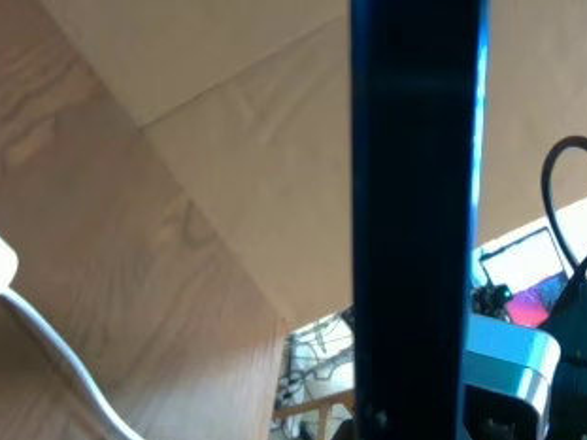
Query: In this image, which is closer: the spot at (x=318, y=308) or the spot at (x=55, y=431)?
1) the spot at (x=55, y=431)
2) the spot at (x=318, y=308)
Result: 1)
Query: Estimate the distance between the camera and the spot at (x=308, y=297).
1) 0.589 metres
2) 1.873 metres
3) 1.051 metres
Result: 3)
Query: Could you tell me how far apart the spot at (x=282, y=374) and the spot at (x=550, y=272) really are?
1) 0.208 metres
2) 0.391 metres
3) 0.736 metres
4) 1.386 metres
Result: 4)
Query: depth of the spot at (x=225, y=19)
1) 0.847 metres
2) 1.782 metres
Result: 1)
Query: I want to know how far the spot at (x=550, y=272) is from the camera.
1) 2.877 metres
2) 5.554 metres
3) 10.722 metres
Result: 1)
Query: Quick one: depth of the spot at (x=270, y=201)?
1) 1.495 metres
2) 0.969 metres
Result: 2)
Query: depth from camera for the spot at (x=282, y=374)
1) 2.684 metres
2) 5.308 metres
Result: 1)
